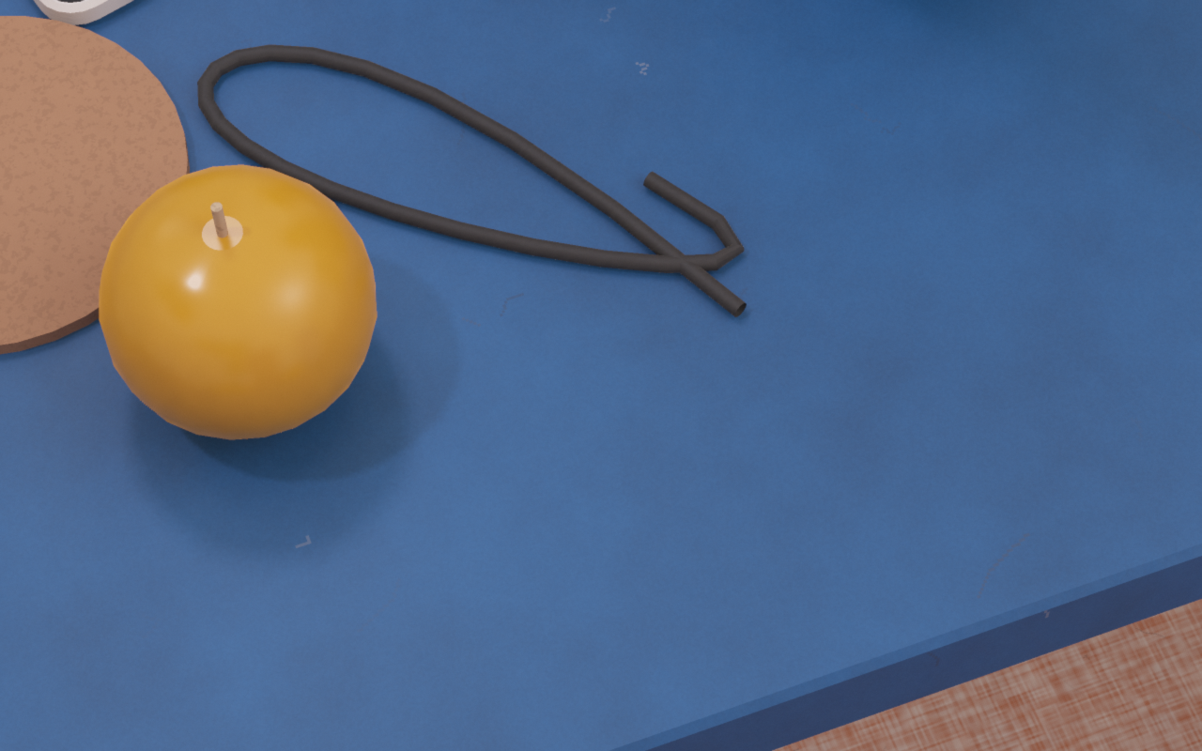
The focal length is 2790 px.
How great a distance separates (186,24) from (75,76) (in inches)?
1.26

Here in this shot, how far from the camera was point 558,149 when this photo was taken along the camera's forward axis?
2.247ft

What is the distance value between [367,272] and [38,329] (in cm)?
8.7

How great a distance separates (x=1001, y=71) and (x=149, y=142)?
21.1 centimetres

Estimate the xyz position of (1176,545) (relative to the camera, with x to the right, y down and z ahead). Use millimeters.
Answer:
(129, 38, 628)

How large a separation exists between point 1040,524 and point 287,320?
17.5cm

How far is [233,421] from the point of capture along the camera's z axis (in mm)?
614

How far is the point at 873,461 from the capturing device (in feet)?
2.100

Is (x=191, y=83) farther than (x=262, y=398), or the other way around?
(x=191, y=83)

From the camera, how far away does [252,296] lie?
0.601 metres

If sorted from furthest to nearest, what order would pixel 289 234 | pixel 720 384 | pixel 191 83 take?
1. pixel 191 83
2. pixel 720 384
3. pixel 289 234

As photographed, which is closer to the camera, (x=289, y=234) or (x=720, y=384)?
(x=289, y=234)

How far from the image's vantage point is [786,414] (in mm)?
647

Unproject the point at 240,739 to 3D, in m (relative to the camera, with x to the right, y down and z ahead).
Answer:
(-0.078, 0.079, 0.607)

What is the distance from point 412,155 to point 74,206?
83 millimetres

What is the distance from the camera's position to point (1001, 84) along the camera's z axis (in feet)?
2.275

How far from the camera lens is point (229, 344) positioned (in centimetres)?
60.1

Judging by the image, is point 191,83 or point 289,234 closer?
point 289,234

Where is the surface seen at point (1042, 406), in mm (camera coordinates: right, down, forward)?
(102, 7, 647)

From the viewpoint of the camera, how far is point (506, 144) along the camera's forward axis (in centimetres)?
68.3

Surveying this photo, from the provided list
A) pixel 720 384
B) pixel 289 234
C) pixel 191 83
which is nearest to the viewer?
pixel 289 234

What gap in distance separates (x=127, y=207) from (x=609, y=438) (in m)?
0.132

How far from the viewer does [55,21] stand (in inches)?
27.62
